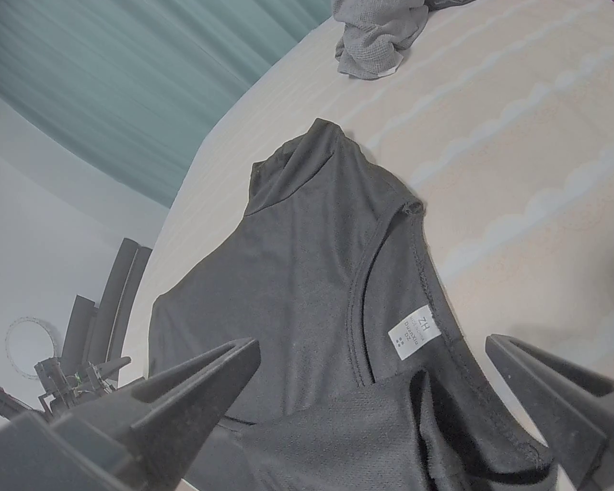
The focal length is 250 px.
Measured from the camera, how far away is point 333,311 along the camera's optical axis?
0.583ft

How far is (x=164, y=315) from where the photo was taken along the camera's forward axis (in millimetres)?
499

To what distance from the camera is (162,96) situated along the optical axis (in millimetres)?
1553

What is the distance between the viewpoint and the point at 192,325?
0.363 m

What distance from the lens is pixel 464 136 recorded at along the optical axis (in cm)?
15.1

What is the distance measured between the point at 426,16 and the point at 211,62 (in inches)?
62.35

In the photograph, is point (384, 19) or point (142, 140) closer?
point (384, 19)

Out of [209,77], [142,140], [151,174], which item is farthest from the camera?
[151,174]

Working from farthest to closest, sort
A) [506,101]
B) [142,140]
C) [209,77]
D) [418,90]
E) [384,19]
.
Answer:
1. [142,140]
2. [209,77]
3. [384,19]
4. [418,90]
5. [506,101]

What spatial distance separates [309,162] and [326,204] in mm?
64

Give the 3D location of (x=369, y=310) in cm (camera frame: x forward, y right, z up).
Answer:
(15.5, 3.9, -4.3)

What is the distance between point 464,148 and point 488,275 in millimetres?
98

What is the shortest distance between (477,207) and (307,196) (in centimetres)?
16.8

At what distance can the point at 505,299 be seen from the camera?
0.100m

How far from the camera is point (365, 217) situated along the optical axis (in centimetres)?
18.0

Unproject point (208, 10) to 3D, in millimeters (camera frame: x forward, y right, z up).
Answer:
(1064, -661, 1309)

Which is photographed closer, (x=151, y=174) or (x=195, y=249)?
(x=195, y=249)

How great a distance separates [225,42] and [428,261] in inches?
69.01

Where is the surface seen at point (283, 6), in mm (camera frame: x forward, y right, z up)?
(1048, -210, 1310)

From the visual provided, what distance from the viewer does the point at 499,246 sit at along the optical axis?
11.1 cm

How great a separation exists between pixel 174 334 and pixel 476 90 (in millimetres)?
537

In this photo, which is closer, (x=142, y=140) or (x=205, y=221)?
(x=205, y=221)

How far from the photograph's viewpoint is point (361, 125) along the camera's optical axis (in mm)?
254
